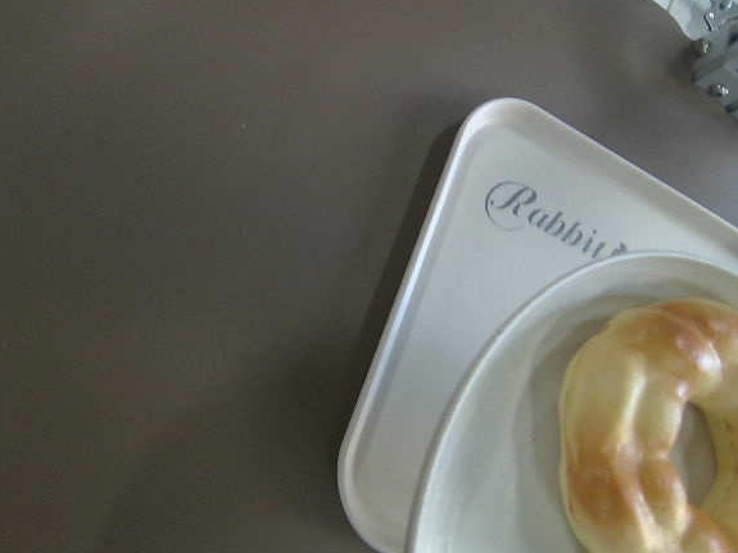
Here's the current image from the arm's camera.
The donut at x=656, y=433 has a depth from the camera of 7.2 inches.
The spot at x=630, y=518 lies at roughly 6.7 inches from the camera.
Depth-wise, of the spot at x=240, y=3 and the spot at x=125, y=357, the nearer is the spot at x=125, y=357.
